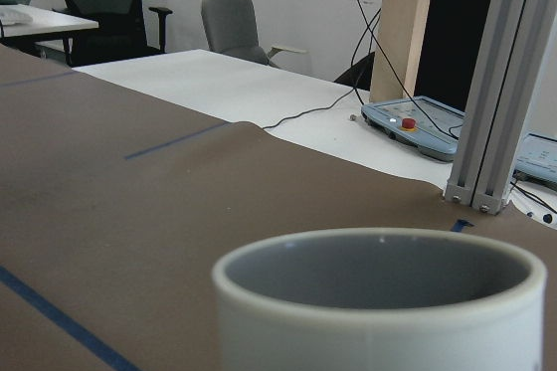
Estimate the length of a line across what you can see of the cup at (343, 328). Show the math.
Physical size: about 7.8 cm
Edge pixels: (220, 328), (541, 328)
Apparent size = 541 - 220 = 321 px
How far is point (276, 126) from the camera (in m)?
1.020
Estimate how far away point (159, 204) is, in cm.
49.9
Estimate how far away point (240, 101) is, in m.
1.158
